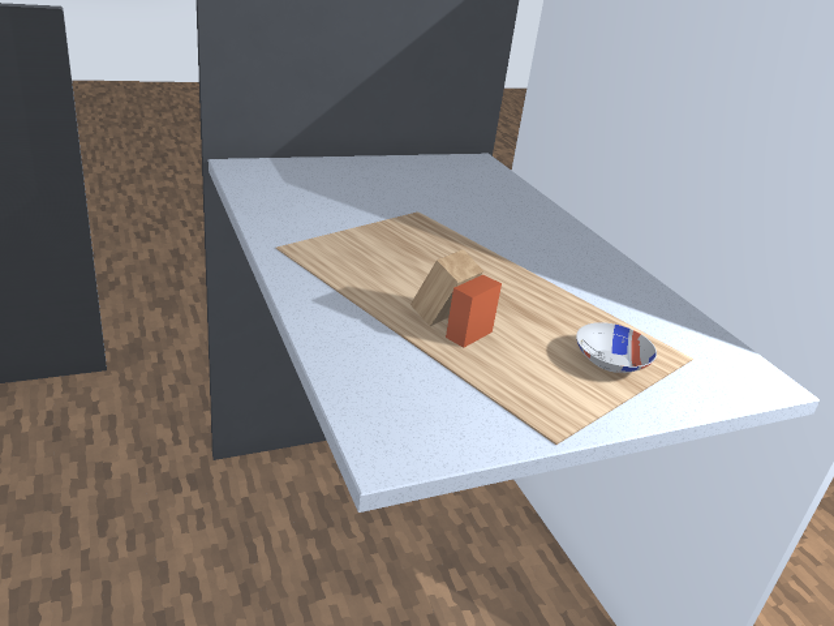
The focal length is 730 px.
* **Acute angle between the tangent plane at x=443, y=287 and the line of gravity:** 0°
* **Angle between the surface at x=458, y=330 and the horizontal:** 90°
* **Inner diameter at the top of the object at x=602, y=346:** 10 centimetres
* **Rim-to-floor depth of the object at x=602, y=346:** 3 centimetres
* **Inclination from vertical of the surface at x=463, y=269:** 67°
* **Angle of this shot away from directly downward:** 60°
